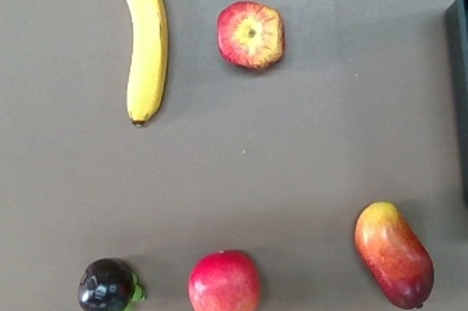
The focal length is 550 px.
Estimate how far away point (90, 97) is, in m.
0.59
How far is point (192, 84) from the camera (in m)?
0.59
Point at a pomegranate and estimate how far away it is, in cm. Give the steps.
Pixel: (223, 286)
Opposite edges: (188, 291), (259, 291)
Apparent size = 259 - 188 = 71 px
Real size ~ 7.5 cm
Depth = focal length * real size / apparent size = 550 * 7.5 / 71 = 58.1 cm
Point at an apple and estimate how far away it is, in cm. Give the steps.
Pixel: (251, 27)
Opposite edges: (250, 2), (250, 69)
Apparent size = 69 - 2 = 67 px
Real size ~ 6.3 cm
Depth = focal length * real size / apparent size = 550 * 6.3 / 67 = 51.7 cm
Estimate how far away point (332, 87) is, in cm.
58.4
